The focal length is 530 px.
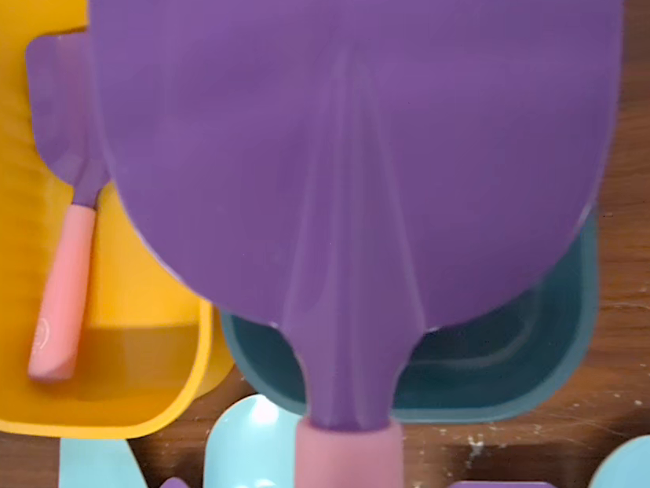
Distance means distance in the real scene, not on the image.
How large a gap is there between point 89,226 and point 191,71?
301mm

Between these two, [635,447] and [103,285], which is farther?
[103,285]

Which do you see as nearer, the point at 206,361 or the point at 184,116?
the point at 184,116

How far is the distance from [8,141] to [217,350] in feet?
0.656

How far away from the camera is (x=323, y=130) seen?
0.239ft

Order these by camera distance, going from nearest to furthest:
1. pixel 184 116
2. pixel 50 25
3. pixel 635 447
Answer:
pixel 184 116, pixel 635 447, pixel 50 25

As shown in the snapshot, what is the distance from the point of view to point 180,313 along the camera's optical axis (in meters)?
0.329

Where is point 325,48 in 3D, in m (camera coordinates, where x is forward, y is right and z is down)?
(0.073, 0.000, -0.024)

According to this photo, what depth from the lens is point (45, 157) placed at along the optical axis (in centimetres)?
34.7

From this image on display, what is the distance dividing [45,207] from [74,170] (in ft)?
0.125

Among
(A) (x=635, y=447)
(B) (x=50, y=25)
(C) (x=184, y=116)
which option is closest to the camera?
(C) (x=184, y=116)

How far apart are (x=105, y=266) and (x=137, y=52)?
297mm

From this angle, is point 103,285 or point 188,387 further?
point 103,285

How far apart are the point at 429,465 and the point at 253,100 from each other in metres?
0.253

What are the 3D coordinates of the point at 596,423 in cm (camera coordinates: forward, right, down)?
(26.4, 13.8, 8.6)

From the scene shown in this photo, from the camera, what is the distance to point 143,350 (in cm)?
33.2

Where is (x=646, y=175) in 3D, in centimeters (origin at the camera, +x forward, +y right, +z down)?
(27.2, 16.3, -3.1)

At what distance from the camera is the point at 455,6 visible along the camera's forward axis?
0.073 metres

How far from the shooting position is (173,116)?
0.251ft

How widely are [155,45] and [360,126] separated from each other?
3.1 centimetres

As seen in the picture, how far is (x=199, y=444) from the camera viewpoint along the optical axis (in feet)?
1.038

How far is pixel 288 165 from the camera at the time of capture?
7.4 cm

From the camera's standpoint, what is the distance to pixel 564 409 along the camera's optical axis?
26.8 centimetres
